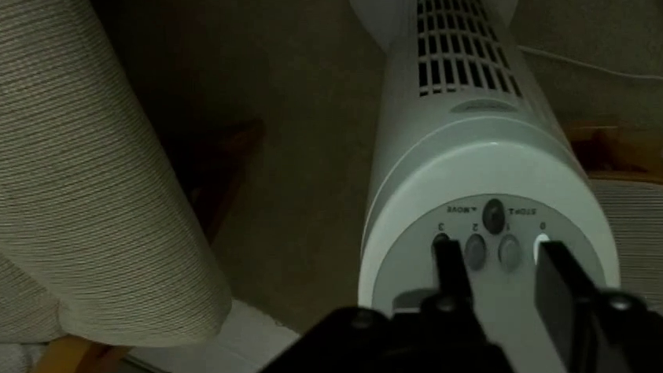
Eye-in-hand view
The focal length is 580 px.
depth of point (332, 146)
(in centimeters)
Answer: 109.6 centimeters
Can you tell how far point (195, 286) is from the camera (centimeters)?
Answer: 67.5 centimeters
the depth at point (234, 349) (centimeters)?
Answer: 136.9 centimeters
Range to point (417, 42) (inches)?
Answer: 19.2 inches
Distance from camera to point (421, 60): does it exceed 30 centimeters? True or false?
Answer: true
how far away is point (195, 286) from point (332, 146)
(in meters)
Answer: 0.487 meters
